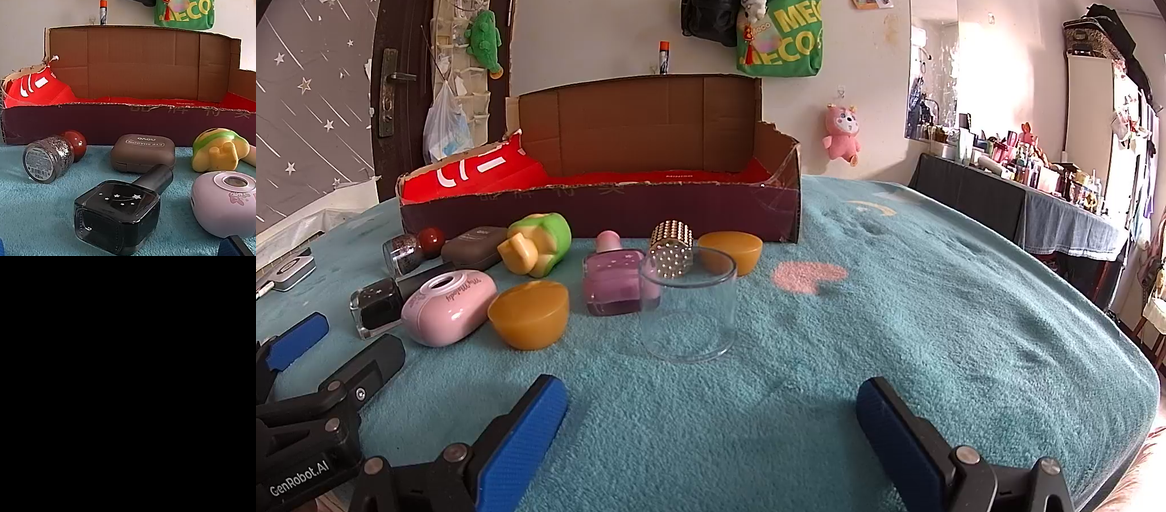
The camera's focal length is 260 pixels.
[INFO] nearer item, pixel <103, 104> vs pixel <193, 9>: Pixel <103, 104>
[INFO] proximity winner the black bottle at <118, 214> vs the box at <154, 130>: The black bottle
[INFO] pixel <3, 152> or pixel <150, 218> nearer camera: Pixel <150, 218>
